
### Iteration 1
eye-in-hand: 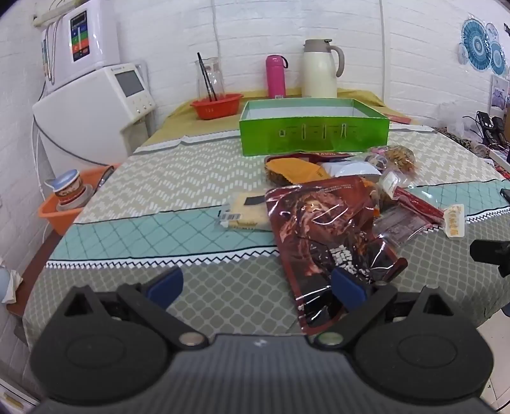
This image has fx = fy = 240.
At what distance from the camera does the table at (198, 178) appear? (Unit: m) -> 0.373 meters
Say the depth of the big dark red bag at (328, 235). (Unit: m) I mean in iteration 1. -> 0.204 meters

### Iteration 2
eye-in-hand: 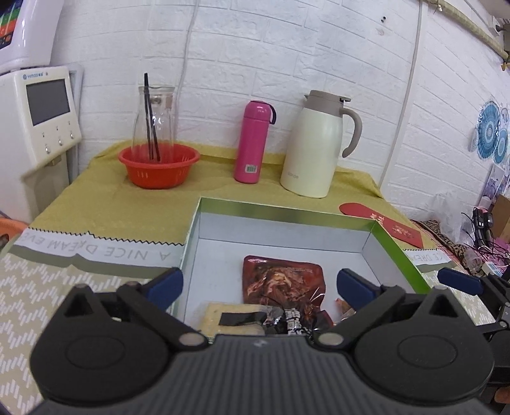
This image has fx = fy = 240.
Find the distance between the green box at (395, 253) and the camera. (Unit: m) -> 0.300 meters
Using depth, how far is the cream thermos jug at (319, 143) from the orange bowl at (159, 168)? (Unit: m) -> 0.353 meters
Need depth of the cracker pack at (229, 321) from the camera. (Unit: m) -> 0.203 meters

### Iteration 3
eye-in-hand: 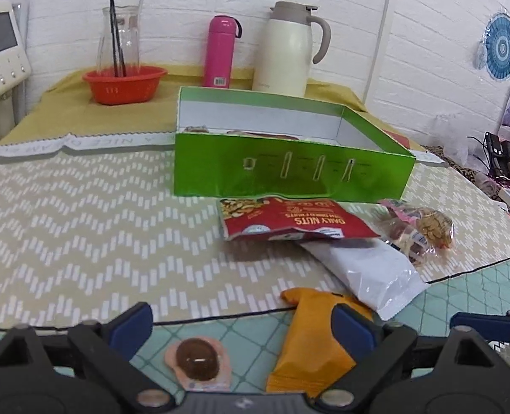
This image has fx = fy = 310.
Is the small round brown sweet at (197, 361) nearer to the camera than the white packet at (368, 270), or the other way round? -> the small round brown sweet

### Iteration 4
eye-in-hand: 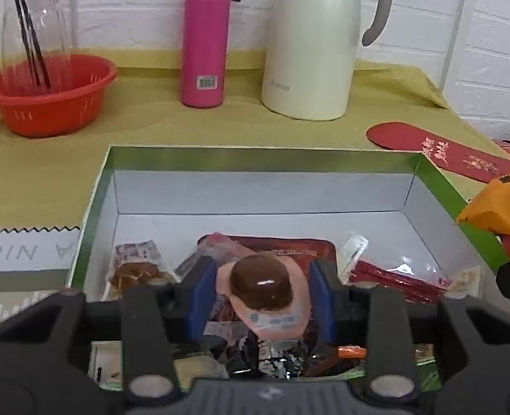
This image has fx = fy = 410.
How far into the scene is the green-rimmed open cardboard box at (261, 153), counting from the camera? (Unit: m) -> 0.333 meters
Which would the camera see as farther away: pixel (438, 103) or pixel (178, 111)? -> pixel (438, 103)
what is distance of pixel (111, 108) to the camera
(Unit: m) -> 0.529 meters

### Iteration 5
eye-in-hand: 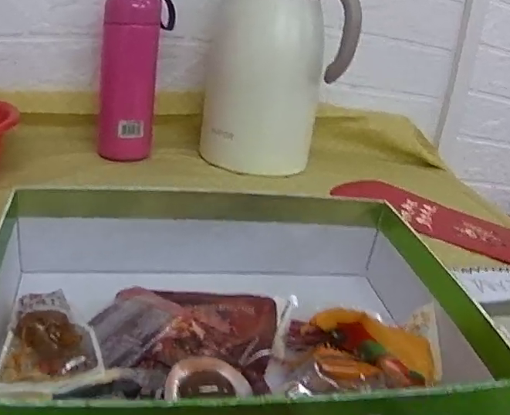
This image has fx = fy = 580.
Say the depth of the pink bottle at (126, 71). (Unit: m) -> 0.610 meters
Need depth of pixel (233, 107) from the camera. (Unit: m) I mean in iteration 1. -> 0.722 meters
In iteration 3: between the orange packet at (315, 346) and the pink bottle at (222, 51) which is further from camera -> the pink bottle
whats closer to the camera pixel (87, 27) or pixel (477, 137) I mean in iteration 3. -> pixel (87, 27)
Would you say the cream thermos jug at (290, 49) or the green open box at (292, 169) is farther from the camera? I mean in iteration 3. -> the cream thermos jug
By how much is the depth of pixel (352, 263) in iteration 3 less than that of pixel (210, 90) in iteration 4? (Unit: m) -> 0.329 meters
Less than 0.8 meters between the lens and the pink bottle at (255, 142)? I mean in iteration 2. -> yes
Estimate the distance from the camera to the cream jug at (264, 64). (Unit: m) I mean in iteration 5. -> 0.615 meters
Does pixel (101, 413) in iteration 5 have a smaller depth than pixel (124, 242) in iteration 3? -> yes
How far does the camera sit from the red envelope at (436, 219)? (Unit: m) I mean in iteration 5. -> 0.610 meters
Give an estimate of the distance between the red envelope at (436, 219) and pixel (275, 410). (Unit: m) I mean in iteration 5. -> 0.435 meters
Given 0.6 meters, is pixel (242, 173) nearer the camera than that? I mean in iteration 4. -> yes
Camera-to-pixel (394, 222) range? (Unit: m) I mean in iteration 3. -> 0.279 meters
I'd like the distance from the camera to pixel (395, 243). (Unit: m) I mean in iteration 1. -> 0.214 meters
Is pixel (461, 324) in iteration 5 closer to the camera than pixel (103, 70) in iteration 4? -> yes
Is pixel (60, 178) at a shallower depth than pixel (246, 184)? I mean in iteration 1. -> no
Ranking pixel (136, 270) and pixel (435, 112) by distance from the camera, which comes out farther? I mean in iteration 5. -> pixel (435, 112)
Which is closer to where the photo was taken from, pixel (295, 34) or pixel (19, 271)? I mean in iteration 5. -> pixel (19, 271)
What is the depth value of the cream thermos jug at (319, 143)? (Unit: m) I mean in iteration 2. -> 0.526 meters
